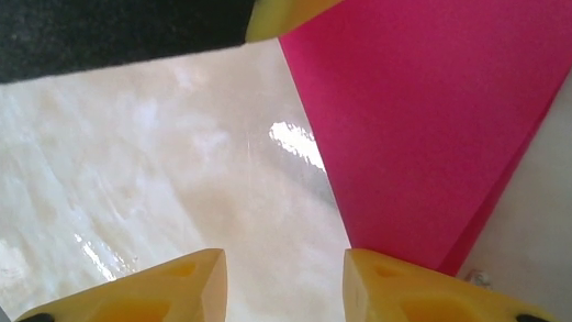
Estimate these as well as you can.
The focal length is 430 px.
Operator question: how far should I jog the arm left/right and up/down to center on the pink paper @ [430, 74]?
The move is 30 mm to the right and 40 mm up.
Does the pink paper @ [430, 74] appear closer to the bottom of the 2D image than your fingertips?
No.
